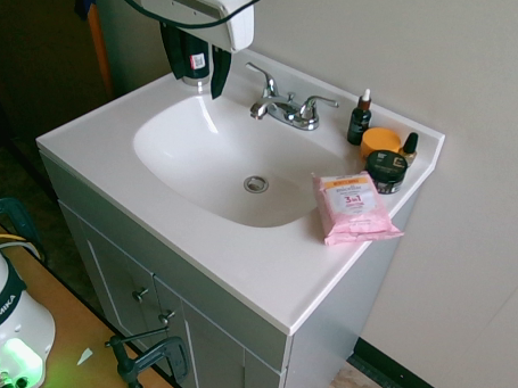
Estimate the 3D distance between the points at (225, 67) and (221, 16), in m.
0.09
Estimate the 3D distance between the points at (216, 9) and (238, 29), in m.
0.04
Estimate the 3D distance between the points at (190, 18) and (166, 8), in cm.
4.9
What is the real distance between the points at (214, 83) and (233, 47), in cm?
8.6
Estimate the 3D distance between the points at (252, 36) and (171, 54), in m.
0.16
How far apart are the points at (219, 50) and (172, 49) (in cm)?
10.6
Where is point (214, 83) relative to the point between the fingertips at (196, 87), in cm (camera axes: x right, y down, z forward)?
3.5, 0.8, -5.0
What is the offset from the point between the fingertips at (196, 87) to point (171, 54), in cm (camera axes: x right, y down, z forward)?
-3.6, -4.7, -1.9
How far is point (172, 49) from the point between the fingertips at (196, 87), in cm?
6.6
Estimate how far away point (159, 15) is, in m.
0.66
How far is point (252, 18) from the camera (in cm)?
58.6
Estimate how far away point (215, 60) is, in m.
0.64
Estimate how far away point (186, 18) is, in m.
0.62
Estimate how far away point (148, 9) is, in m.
0.67
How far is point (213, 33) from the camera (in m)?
0.60
